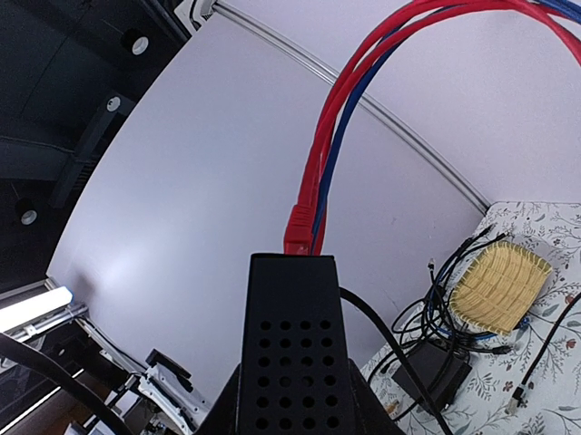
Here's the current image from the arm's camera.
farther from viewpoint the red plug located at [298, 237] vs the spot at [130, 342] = spot at [130, 342]
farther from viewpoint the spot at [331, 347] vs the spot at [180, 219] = spot at [180, 219]
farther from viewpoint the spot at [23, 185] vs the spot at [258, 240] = spot at [23, 185]
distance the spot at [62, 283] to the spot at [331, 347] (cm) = 108.5
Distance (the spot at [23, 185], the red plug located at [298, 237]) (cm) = 317.9
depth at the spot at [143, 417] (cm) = 89.7
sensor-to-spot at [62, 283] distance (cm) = 81.3
